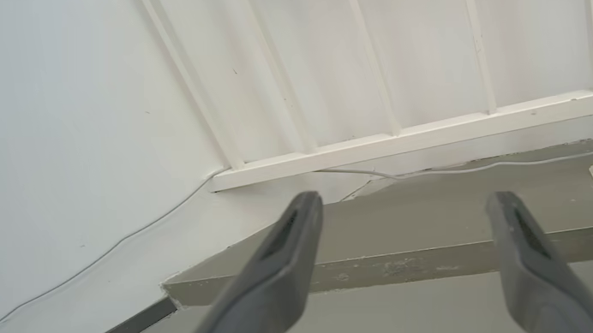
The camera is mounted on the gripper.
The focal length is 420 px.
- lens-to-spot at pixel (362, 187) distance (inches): 44
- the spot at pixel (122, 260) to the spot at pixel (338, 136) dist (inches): 23
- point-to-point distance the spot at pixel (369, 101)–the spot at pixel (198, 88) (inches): 16
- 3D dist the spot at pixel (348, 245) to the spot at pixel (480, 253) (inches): 11
